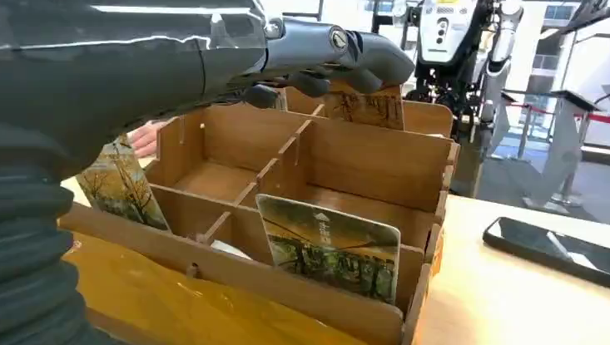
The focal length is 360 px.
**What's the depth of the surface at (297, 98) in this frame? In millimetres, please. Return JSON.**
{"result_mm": 264}

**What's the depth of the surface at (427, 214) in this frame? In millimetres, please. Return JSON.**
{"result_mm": 230}

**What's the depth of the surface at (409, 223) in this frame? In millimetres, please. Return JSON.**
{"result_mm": 226}

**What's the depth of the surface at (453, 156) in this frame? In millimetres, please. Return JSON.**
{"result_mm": 196}

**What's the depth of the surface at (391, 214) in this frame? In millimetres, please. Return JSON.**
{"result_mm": 234}

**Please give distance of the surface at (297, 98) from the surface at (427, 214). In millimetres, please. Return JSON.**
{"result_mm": 122}

